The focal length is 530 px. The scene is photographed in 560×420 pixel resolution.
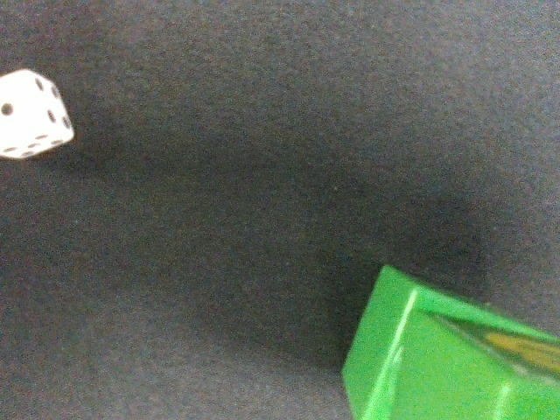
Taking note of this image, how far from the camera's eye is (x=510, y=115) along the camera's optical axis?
14.0 centimetres

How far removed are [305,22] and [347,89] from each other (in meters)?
0.021

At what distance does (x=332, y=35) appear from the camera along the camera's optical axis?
0.461 ft

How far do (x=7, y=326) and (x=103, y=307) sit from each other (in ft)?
0.085

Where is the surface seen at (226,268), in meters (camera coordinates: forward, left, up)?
(0.141, 0.015, -0.015)

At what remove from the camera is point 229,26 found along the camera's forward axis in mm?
141

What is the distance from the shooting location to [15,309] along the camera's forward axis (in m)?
0.142

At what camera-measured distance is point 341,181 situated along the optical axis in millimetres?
140

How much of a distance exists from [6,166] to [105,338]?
5.2 cm

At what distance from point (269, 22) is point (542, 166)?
80 millimetres

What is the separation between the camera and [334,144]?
14.1cm

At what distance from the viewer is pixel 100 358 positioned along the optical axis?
0.142 meters

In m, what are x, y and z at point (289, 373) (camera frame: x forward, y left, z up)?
(0.141, -0.002, -0.043)

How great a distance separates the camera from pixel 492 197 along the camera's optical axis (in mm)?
140

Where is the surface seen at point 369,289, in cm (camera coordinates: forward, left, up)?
(14.0, -2.3, -2.1)

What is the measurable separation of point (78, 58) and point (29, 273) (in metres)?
0.058

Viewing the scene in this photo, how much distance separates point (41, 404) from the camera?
14.2 cm

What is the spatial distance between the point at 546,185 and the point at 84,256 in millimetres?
122
